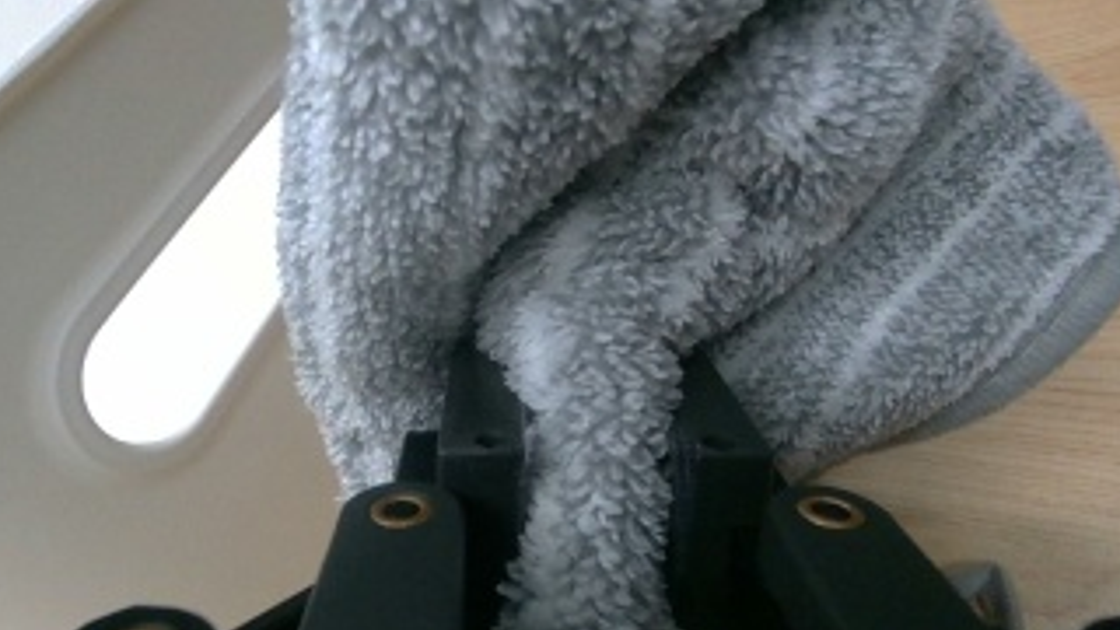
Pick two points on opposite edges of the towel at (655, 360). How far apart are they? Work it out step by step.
Physical size: about 9.7 cm
Opposite edges: (295, 360), (1062, 360)
Size in pixels = 1062 - 295 = 767 px
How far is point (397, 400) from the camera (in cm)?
9.4
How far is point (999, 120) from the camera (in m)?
0.093
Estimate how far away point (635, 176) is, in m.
0.087
